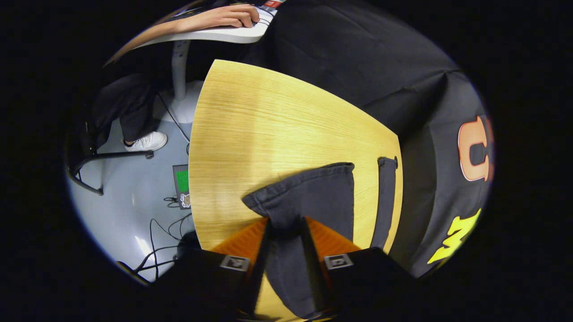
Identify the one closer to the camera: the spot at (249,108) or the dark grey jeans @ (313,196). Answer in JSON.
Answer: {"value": "spot at (249,108)"}
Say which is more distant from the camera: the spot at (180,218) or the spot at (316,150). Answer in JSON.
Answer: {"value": "spot at (180,218)"}
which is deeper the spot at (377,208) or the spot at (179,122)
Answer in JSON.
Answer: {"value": "spot at (179,122)"}
